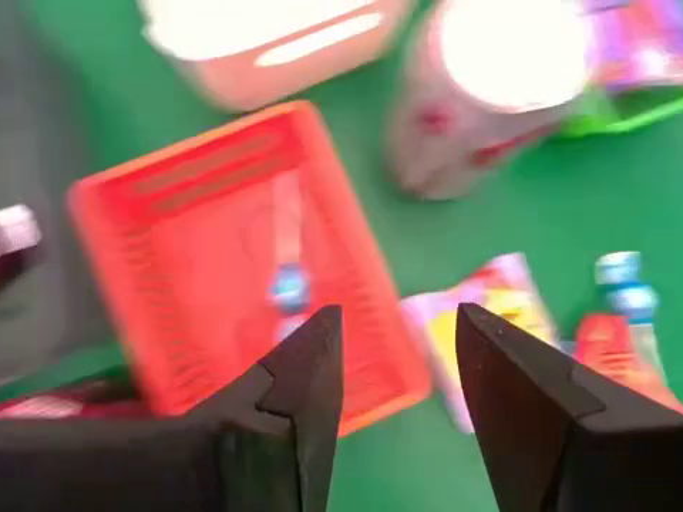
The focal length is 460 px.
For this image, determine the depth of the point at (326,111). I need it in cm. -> 28.0 cm.
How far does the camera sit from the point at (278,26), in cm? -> 19.9 cm.
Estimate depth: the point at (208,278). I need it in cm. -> 26.3 cm.
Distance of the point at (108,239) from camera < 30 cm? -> Yes.
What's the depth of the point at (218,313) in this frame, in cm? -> 26.1 cm.
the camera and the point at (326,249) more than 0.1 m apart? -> Yes.
